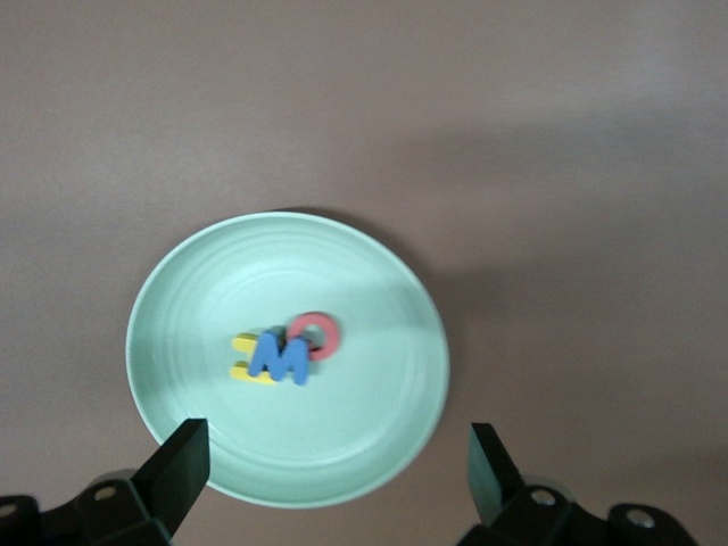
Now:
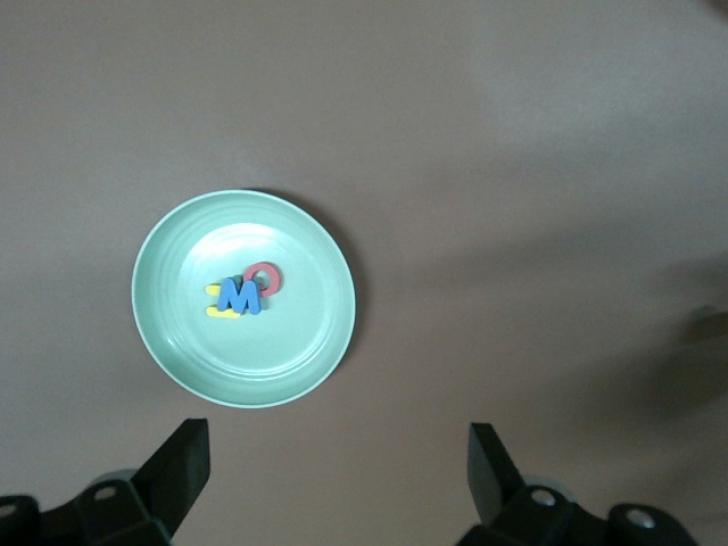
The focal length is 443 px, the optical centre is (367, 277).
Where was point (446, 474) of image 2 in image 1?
out of view
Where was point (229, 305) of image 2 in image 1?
[264, 369]
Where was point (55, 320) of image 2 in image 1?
[11, 361]
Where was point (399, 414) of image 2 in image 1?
[476, 521]
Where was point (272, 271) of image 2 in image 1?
[329, 325]
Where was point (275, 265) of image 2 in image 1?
[335, 318]
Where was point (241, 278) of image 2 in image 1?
[284, 330]
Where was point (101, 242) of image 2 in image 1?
[86, 261]
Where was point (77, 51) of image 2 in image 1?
out of view
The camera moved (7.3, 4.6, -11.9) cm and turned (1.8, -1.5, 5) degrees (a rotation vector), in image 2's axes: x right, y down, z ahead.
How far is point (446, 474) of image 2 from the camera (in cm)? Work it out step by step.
In image 1: out of view, so can't triangulate
Depth by eye ≈ 44.7 cm
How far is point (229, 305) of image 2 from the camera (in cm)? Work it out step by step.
In image 1: (264, 369)
Lens distortion: small
Corrected for the turn = (264, 369) rotated by (-1.8, 1.5, -5) degrees = (284, 391)
Parallax in y = 391 - 305 = 86 px
Pixels from centre = 391 - 277 = 114 px
Depth = (focal length * move down - pixels from centre * move ahead) / parallax = (443 * 4.6 - 114 * (-11.9)) / 86 = (2037.8 - (-1356.6)) / 86 = 3394.4 / 86 = 39.5 cm
